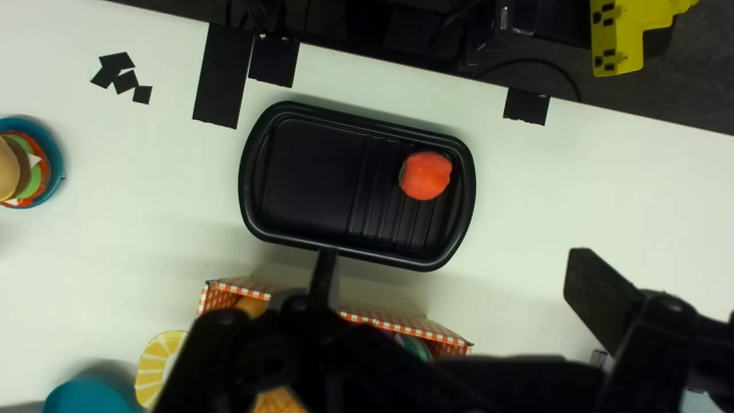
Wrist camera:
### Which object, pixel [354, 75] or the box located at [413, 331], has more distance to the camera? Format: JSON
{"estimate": "pixel [354, 75]"}

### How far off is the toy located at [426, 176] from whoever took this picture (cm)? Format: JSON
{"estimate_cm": 43.1}

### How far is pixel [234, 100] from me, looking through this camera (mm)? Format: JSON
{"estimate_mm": 474}

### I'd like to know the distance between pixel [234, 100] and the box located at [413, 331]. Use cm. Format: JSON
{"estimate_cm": 31.6}

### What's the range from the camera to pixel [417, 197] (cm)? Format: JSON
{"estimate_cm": 44.8}

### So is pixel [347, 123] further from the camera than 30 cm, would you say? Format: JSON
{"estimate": true}

